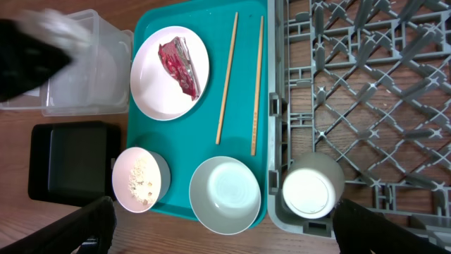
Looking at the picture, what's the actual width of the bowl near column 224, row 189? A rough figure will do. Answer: about 11 cm
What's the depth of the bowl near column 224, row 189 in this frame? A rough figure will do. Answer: about 40 cm
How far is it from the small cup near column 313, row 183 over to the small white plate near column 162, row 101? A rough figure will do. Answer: about 33 cm
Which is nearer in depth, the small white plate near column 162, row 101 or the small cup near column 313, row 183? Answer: the small cup
